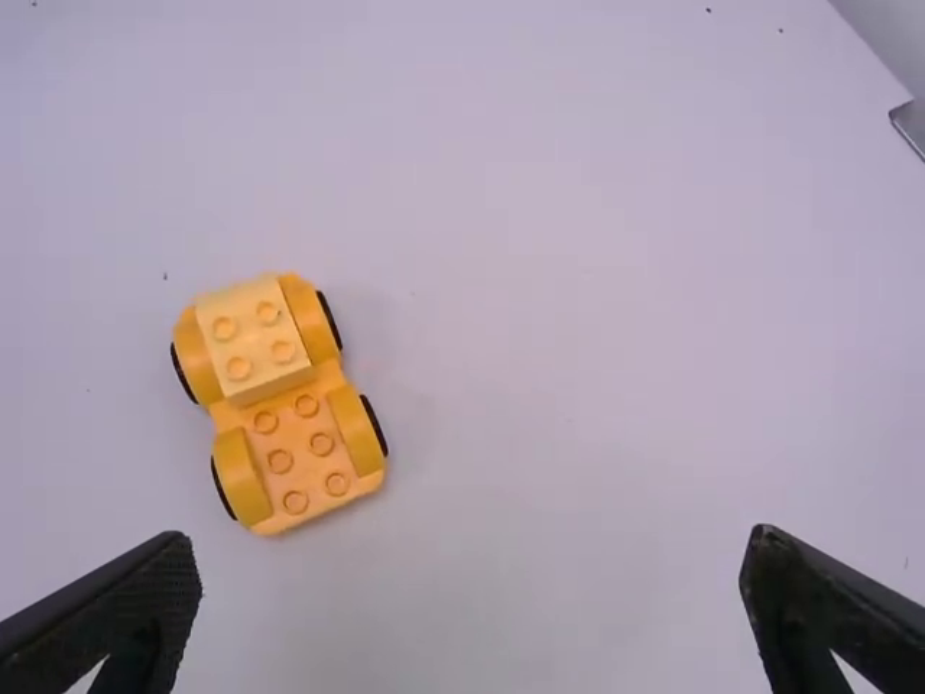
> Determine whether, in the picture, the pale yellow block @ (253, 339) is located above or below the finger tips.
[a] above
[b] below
a
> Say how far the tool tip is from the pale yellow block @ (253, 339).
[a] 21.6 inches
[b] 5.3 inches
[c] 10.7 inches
b
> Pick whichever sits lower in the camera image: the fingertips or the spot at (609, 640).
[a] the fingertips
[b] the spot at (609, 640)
b
